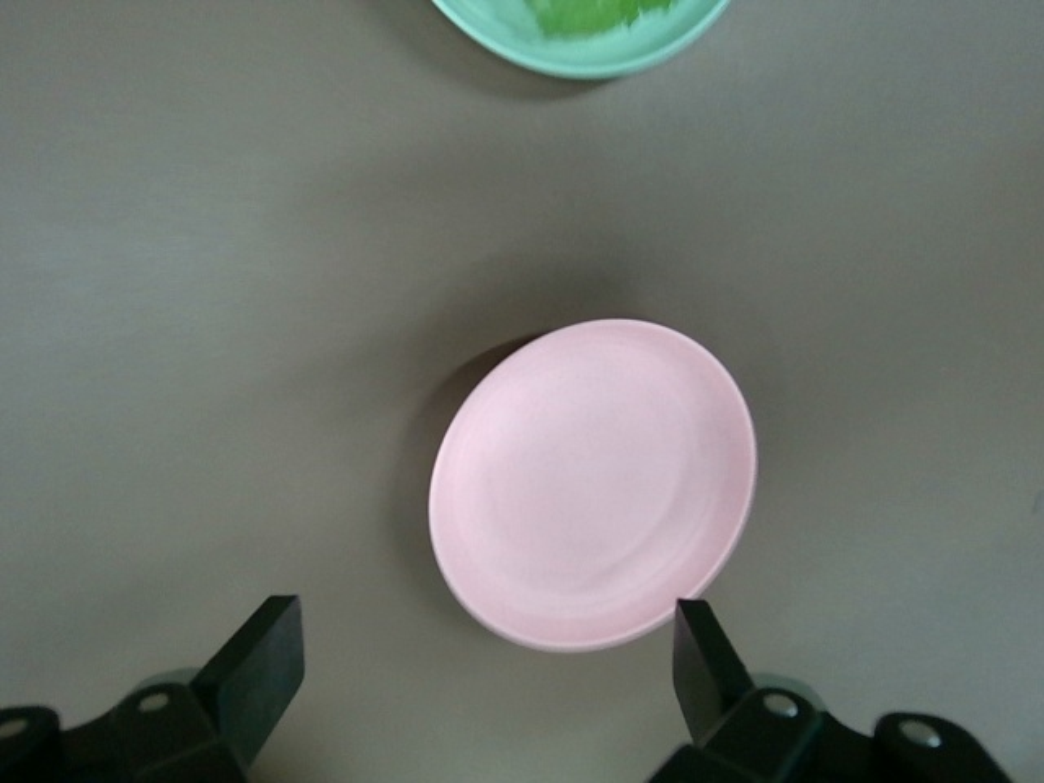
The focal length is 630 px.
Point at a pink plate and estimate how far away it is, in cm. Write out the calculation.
Location: (592, 482)
Endpoints: (468, 610), (717, 360)
Apparent span = √((717 - 468)² + (610 - 360)²) = 353 px
Actual span ≈ 20.3 cm
Depth = focal length · actual span / apparent span = 630 · 20.3 / 353 = 36.2 cm
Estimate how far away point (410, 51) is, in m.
0.308
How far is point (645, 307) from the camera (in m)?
0.376
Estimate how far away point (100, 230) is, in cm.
29.3
